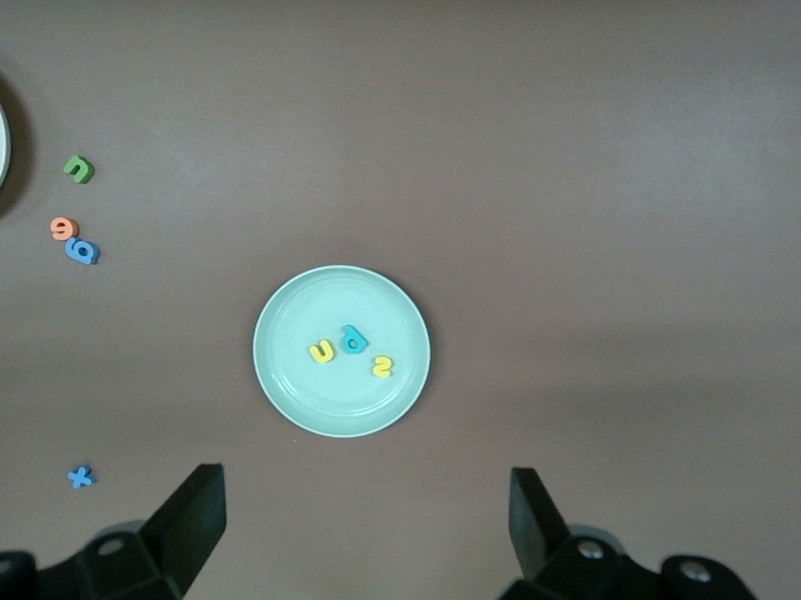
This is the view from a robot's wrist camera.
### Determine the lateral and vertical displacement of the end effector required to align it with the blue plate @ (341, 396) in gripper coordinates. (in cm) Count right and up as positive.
-5.9, -9.9

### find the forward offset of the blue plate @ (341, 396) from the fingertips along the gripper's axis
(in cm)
39.9

